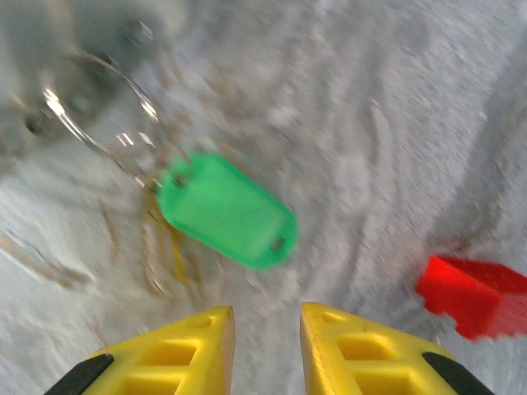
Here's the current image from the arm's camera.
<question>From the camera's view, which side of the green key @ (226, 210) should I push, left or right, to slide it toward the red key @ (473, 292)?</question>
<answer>Left.</answer>
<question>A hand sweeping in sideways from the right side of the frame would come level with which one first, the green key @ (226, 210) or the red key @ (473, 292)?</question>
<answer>The red key.</answer>
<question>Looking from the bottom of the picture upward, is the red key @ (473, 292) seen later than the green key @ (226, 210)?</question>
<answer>No.</answer>
